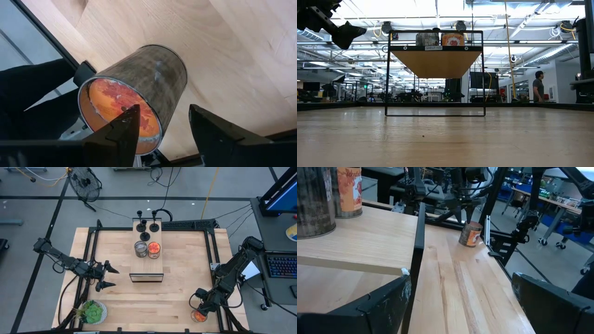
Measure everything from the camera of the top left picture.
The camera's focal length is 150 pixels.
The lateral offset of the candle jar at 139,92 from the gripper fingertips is 1.8cm to the left.
